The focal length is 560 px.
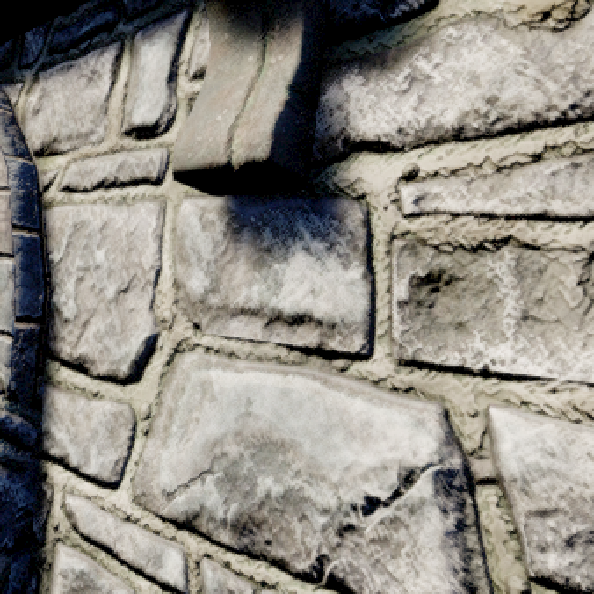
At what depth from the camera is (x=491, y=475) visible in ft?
3.44

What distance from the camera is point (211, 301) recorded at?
147 cm

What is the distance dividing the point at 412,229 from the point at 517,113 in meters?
0.29

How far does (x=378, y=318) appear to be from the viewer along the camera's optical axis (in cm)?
120

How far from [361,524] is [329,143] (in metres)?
0.83

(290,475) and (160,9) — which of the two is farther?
(160,9)

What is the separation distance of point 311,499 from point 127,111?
1.34 m

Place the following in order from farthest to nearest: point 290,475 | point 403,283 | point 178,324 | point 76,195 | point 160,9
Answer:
1. point 76,195
2. point 160,9
3. point 178,324
4. point 290,475
5. point 403,283

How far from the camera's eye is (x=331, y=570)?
119 cm

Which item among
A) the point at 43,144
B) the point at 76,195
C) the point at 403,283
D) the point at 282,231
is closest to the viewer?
the point at 403,283

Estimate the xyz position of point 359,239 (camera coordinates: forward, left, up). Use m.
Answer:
(1.25, -0.13, 0.13)

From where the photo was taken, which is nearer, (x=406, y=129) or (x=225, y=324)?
(x=406, y=129)

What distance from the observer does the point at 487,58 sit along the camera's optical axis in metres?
1.14

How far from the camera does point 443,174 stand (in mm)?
1161

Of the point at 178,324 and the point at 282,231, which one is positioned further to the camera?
the point at 178,324

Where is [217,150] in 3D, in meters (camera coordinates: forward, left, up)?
(1.30, 0.19, 0.35)

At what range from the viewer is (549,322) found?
3.37ft

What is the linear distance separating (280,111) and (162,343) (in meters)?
0.72

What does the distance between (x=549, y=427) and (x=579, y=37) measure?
0.69 metres

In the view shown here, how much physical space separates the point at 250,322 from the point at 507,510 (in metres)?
0.66

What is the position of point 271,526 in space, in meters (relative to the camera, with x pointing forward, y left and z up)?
(1.29, 0.06, -0.50)

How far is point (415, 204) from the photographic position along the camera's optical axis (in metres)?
1.19

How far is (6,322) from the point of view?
1810 millimetres
